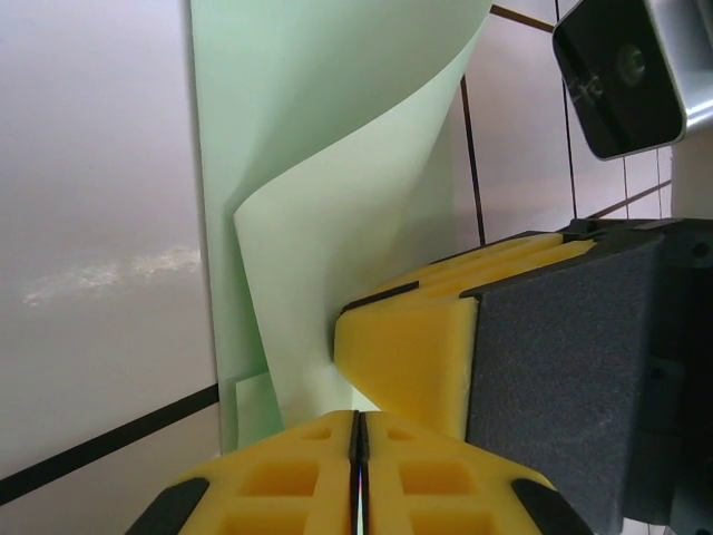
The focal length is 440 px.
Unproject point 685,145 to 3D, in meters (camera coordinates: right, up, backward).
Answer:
(0.081, 0.030, -0.107)

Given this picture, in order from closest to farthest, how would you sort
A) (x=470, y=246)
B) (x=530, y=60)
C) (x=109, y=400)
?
1. (x=109, y=400)
2. (x=470, y=246)
3. (x=530, y=60)

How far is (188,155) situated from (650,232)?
0.096 m

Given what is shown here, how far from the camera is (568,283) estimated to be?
82mm

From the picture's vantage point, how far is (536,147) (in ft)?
0.670

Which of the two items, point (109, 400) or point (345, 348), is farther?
point (345, 348)

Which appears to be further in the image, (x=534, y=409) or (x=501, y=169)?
(x=501, y=169)

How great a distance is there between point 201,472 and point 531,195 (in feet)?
0.596

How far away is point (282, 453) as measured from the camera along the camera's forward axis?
7.2 centimetres

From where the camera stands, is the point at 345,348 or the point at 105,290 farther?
the point at 345,348

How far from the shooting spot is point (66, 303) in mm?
75

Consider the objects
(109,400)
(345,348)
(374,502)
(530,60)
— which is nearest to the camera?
(374,502)

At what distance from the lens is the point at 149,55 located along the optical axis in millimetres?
84

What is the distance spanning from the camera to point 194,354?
0.298 ft

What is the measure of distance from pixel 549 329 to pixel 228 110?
0.080 meters

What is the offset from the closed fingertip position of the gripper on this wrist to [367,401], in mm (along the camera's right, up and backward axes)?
(2, -3, -31)

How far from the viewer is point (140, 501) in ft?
0.274

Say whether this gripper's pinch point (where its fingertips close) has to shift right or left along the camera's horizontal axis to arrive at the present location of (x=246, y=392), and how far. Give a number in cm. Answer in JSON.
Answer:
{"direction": "left", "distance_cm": 2.6}

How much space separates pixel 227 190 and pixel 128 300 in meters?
0.031

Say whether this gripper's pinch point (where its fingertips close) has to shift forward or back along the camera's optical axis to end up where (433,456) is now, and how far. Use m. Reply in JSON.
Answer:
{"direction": "back", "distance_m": 0.022}

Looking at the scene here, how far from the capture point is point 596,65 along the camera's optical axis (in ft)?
0.383

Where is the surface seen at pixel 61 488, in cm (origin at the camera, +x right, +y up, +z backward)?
(-5.0, -3.7, -7.5)

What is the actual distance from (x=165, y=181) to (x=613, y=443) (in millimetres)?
103

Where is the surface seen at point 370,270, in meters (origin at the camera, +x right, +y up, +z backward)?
(0.004, 0.000, -0.124)

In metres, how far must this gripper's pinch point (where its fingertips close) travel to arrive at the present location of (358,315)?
0.025

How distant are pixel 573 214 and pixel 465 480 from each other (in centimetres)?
20.7

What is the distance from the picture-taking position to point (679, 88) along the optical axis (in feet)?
0.317
